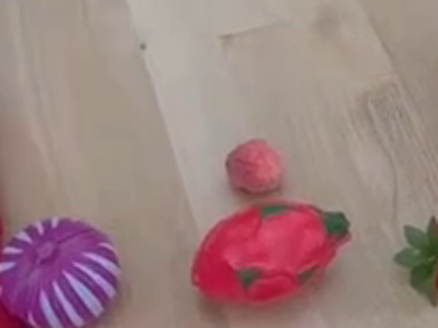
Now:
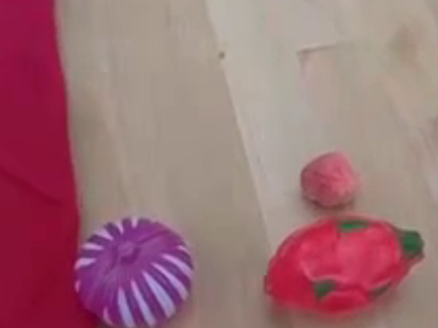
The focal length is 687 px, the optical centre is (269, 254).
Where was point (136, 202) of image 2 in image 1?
[57, 201]
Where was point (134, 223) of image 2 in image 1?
[54, 223]
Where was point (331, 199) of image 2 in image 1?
[257, 186]
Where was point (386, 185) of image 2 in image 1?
[313, 167]
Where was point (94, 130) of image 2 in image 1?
[13, 130]
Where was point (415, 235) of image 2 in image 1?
[340, 217]
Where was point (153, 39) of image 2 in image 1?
[70, 32]
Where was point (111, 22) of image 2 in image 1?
[26, 17]
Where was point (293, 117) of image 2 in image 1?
[217, 104]
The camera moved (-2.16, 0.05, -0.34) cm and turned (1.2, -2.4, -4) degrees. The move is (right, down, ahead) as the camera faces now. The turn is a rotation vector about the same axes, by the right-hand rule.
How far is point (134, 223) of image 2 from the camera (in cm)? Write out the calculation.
In image 1: (54, 223)
Lens distortion: small
With the camera's turn undone = (54, 223) rotated by (-1.2, 2.4, 4) degrees = (88, 224)
Disparity in x = 88 − 134 = -46 px
Pixels from centre = 88 − 269 = -181 px
Depth = (focal length × move right − pixels from centre × move ahead) / disparity = (687 × (-2.16) − (-181) × (-0.34)) / (-46) = (-1483.92 − 61.54) / (-46) = -1545.46 / (-46) = 33.6 cm
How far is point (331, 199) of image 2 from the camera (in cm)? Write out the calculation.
In image 1: (257, 186)
Lens distortion: small
With the camera's turn undone = (257, 186) rotated by (-1.2, 2.4, 4) degrees = (290, 201)
Disparity in x = 290 − 331 = -41 px
Pixels from centre = 290 − 269 = 21 px
Depth = (focal length × move right − pixels from centre × move ahead) / disparity = (687 × (-2.16) − 21 × (-0.34)) / (-41) = (-1483.92 − (-7.14)) / (-41) = -1476.78 / (-41) = 36.0 cm
